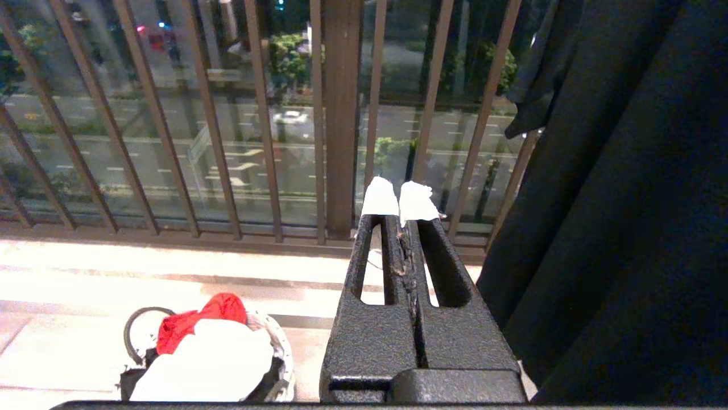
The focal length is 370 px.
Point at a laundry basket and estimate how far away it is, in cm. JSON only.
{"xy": [281, 341], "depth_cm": 87.2}
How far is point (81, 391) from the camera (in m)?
1.089
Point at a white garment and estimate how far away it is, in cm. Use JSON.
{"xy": [210, 364], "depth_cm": 72.7}
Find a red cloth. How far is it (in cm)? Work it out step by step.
Position in the image: (194, 319)
Endpoints: (157, 338), (243, 304)
Size in the image = sqrt((243 - 157)^2 + (338 - 304)^2) = 92 px
Real size ≈ 21.1 cm
Depth = focal length * real size / size in the image = 370 * 21.1 / 92 = 84.9 cm
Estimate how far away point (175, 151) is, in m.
0.953
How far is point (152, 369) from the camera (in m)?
0.763
